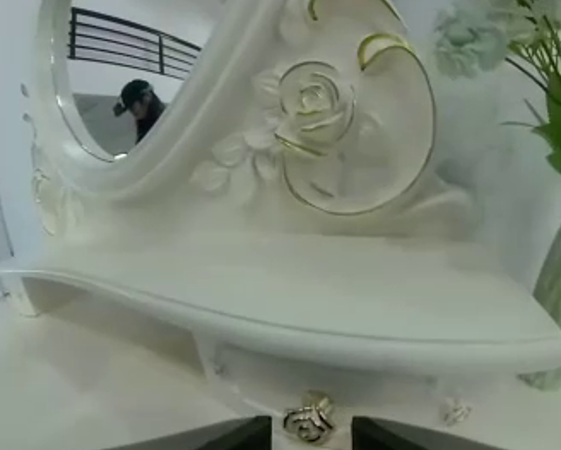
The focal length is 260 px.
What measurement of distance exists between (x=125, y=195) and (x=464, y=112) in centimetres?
34.2

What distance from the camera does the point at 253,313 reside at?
0.309 ft

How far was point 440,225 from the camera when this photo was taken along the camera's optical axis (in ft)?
0.555

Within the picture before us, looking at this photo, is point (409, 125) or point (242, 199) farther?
point (242, 199)

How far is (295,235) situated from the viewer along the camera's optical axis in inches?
8.61

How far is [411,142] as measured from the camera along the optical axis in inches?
6.54

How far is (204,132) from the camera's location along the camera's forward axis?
234mm

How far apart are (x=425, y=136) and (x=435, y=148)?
0.035 feet

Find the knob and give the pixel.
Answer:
[308,425]

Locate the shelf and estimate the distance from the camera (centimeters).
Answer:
(265, 298), 10.7 centimeters

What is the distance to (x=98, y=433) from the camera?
130mm

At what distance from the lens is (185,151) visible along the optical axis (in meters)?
0.245

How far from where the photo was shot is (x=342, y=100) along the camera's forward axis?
0.170 m

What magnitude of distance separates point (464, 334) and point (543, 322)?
0.124ft

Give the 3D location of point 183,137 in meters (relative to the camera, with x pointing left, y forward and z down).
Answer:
(0.089, 0.239, -0.083)

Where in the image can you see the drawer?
[248,372]

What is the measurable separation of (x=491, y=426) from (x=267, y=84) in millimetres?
292

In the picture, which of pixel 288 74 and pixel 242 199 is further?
pixel 242 199

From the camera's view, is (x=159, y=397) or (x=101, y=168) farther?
(x=101, y=168)

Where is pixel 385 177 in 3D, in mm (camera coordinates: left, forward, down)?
(-74, 178, -36)
